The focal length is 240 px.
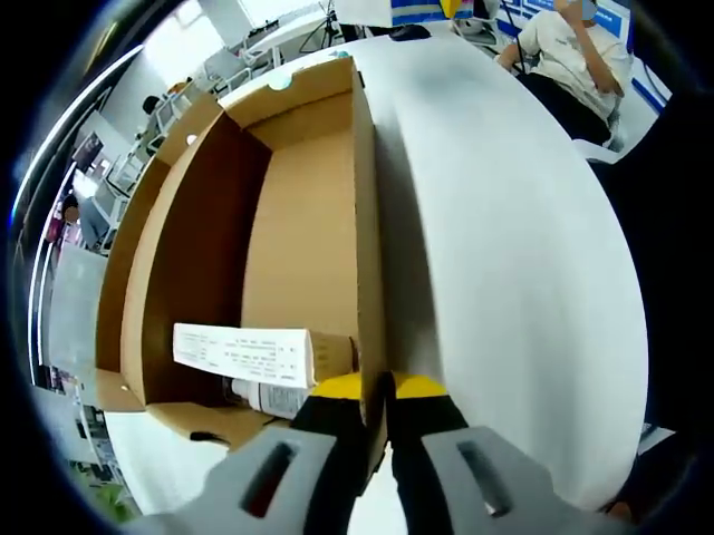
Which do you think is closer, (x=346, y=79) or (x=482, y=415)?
(x=482, y=415)

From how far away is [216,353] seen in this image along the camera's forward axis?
10.4 cm

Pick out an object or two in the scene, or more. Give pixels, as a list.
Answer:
- upright box wall (368,223)

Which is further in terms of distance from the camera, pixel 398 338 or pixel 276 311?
pixel 276 311

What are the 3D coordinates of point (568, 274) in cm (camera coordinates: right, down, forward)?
(15.5, 0.4, 13.9)

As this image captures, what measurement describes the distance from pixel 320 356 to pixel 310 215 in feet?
0.43

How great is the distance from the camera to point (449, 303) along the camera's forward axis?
0.16 metres

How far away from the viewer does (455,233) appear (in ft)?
0.56

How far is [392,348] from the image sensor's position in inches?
6.01

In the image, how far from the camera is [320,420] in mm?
66

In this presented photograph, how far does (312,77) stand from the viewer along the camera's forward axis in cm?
16.6

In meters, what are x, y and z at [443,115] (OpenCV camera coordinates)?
(0.081, -0.177, 0.218)

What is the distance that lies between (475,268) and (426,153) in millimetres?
121

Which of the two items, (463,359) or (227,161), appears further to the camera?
(227,161)

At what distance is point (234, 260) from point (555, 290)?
27.3 centimetres

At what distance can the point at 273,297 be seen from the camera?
180mm

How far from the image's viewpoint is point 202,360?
0.10 metres

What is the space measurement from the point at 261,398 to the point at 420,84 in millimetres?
392
